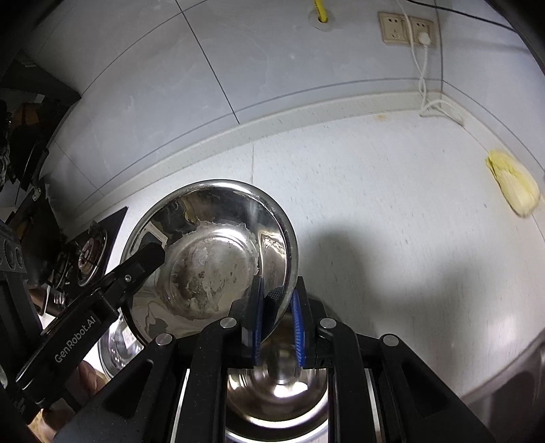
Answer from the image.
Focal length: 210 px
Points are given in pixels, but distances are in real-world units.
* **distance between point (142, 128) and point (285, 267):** 54.0 centimeters.
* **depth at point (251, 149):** 45.7 centimeters.
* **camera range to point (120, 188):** 55.3 centimeters.
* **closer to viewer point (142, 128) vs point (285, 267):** Point (285, 267).
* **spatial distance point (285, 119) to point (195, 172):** 25.6 centimeters.
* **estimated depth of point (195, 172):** 48.6 centimeters.
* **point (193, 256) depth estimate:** 15.5 centimeters.
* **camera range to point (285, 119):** 43.6 centimeters.
